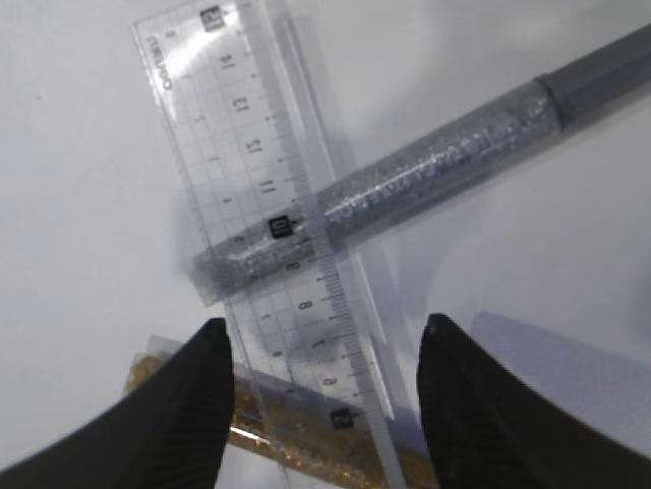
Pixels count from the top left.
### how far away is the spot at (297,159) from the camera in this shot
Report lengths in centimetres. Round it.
12 centimetres

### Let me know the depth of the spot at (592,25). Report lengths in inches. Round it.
5 inches

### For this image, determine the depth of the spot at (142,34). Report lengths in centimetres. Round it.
13 centimetres

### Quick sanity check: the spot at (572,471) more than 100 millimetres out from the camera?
no

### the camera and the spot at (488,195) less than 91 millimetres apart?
no

